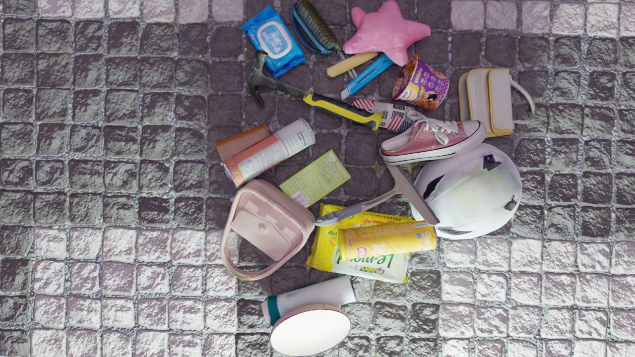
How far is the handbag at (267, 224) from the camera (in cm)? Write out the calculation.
Edges: (287, 196), (233, 274)
Physical size across the line of sight ≈ 22.6 cm
Size in the image = √((287 − 233)² + (274 − 196)²) = 95 px
Focal length ≈ 460 px
Depth = focal length × physical size ÷ size in the image = 460 × 22.6 ÷ 95 = 109.4 cm
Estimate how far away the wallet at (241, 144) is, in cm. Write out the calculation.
Edges: (217, 152), (268, 129)
Physical size across the line of sight ≈ 13.3 cm
Size in the image = √((268 − 217)² + (152 − 129)²) = 56 px
Depth = focal length × physical size ÷ size in the image = 460 × 13.3 ÷ 56 = 109.2 cm
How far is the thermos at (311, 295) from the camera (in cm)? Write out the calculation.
Edges: (263, 313), (353, 288)
Physical size across the line of sight ≈ 22.3 cm
Size in the image = √((353 − 263)² + (313 − 288)²) = 93 px
Depth = focal length × physical size ÷ size in the image = 460 × 22.3 ÷ 93 = 110.3 cm
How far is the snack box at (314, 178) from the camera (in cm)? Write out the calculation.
Edges: (290, 197), (341, 162)
Physical size across the line of sight ≈ 15.0 cm
Size in the image = √((341 − 290)² + (197 − 162)²) = 62 px
Depth = focal length × physical size ÷ size in the image = 460 × 15.0 ÷ 62 = 111.3 cm
